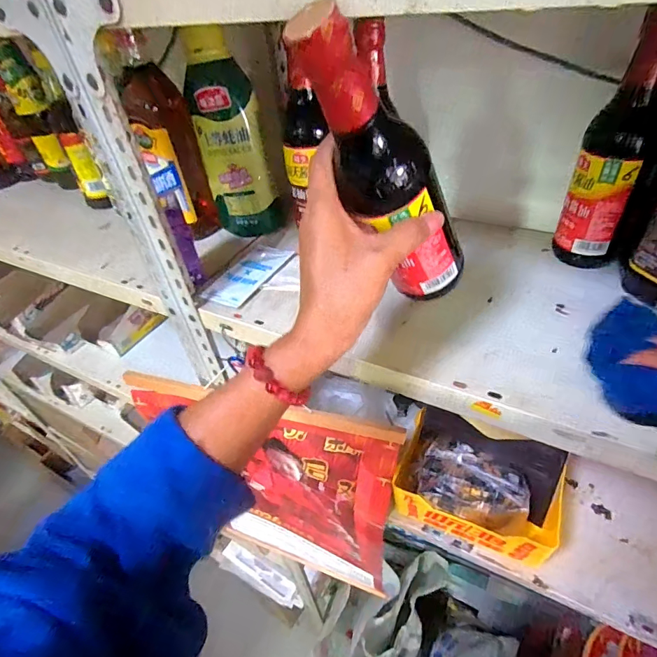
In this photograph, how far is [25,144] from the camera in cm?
80.6

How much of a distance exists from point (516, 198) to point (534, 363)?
26.3 centimetres

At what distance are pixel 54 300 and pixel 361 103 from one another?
103.4cm

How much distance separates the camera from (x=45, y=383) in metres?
1.287

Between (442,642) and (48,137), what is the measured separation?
5.948 ft

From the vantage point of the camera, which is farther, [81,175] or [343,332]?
[81,175]

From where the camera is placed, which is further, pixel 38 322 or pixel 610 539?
pixel 38 322

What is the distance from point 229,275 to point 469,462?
0.418m

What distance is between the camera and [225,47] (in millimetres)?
493

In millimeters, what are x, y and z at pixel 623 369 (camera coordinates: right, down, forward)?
(249, 35, 350)

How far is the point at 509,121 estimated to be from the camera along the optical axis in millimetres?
499

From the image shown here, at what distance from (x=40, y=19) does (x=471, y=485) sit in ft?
2.107

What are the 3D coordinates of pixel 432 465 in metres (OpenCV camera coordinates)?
(0.144, 0.189, 0.569)

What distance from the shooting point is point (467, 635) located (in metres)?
1.325

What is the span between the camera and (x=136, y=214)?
1.382ft

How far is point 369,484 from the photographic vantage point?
22.95 inches

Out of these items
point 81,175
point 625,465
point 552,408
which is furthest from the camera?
point 81,175

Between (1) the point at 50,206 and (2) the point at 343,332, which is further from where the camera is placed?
(1) the point at 50,206

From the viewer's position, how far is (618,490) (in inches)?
23.30

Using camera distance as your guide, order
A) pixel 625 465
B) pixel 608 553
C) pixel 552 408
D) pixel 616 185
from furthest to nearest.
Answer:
pixel 625 465, pixel 608 553, pixel 616 185, pixel 552 408

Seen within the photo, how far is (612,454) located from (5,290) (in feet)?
4.302

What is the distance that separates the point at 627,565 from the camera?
1.745 ft

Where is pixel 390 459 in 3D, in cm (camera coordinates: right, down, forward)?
(8.4, 17.6, 55.7)
